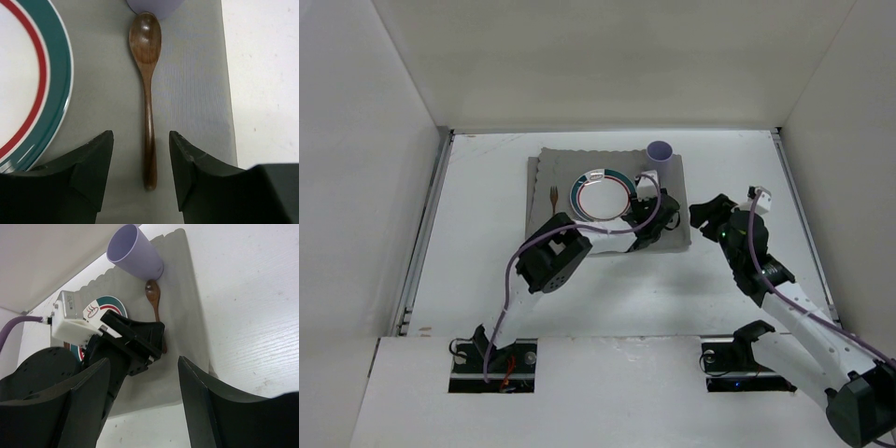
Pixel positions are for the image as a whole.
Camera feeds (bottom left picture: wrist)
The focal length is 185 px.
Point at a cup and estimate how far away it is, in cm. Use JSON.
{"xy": [135, 253], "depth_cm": 31.6}
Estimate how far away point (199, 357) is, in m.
0.298
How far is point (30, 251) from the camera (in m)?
0.559
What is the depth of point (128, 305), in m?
0.425
